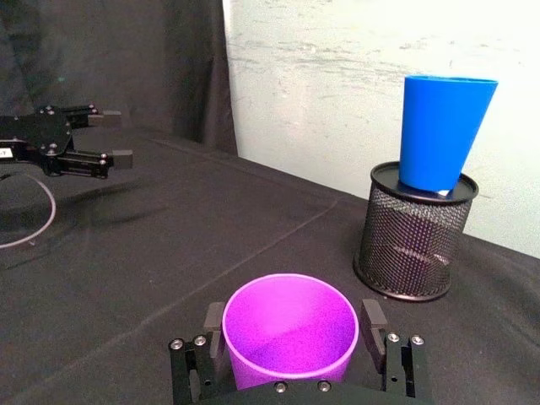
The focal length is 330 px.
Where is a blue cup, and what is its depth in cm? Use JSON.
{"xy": [445, 109], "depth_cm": 22.7}
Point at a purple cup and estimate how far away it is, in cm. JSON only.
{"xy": [291, 326], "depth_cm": 17.0}
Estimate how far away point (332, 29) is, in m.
0.713
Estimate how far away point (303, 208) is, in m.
0.440
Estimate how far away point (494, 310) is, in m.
0.274
